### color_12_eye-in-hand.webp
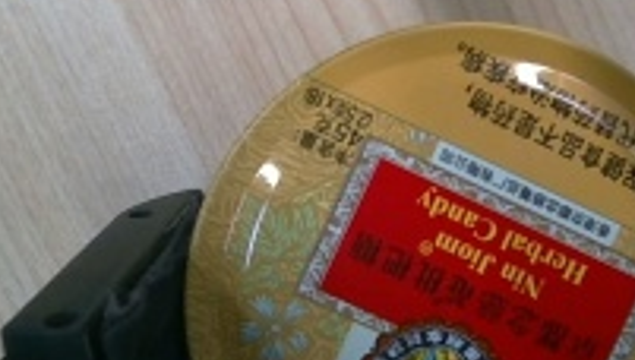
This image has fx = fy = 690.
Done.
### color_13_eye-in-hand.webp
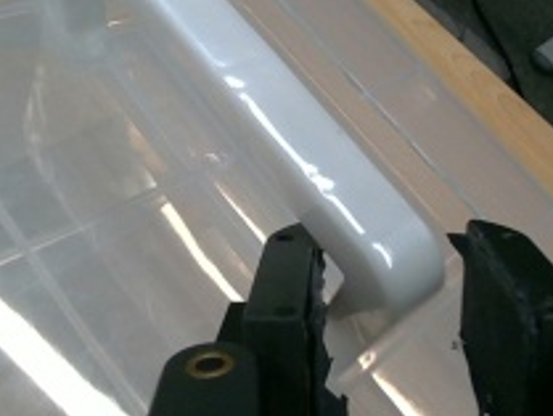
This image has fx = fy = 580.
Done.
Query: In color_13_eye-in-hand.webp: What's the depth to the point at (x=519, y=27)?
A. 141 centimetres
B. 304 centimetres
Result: A
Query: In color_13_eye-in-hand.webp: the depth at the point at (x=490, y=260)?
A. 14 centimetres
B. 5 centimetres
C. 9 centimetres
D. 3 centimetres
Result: C
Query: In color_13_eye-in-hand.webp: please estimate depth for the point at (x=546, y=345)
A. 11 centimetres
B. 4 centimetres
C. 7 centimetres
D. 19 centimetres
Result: C
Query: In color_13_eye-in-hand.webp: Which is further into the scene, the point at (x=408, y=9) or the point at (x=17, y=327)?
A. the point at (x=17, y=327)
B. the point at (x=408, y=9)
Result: B
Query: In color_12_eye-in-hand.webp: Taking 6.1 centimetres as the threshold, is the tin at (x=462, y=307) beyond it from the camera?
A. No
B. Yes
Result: B
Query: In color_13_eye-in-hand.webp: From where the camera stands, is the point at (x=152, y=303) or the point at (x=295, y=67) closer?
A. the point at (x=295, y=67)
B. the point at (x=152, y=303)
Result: B
